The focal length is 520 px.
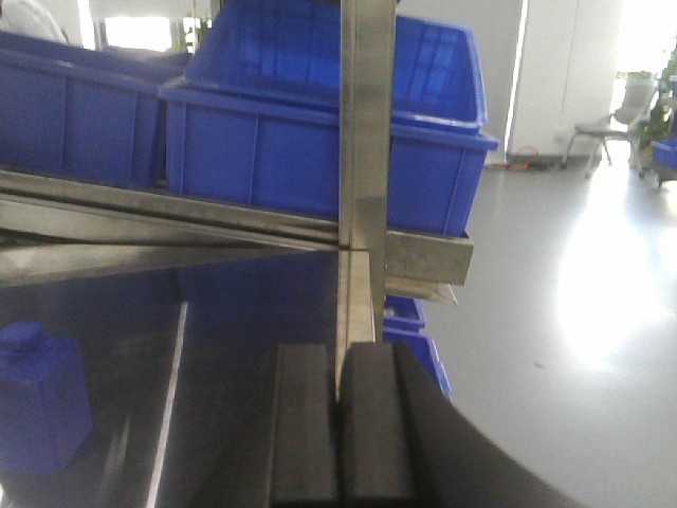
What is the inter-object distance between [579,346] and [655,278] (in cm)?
80.9

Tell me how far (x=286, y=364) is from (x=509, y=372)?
186.9cm

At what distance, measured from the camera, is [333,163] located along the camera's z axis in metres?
0.749

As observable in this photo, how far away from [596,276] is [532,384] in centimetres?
97.1

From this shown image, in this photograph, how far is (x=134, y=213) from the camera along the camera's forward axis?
0.742 meters

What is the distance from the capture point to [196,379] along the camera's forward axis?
418mm

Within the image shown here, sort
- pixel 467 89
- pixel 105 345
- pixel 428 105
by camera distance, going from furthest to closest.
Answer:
pixel 428 105 > pixel 467 89 > pixel 105 345

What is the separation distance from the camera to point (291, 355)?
0.110m

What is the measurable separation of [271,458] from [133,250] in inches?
26.11

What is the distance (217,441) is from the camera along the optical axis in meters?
0.352

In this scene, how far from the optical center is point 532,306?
2.230 meters

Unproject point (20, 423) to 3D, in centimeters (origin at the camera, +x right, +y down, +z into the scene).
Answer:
(-18.9, 11.3, 32.0)

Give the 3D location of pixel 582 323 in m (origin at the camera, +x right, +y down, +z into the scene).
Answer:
(0.973, 0.343, 2.086)

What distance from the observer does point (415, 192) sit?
758 millimetres

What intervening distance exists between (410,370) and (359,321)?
1.363ft

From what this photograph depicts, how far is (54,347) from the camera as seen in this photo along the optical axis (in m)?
0.341

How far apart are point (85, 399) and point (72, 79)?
0.556 meters

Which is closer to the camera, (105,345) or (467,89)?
(105,345)

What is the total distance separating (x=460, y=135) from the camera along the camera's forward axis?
2.397ft

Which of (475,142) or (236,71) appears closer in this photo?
(475,142)

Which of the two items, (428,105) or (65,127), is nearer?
(65,127)

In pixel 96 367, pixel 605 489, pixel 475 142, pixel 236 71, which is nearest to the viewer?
pixel 96 367

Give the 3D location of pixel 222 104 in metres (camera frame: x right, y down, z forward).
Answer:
(-0.153, -0.180, 0.720)
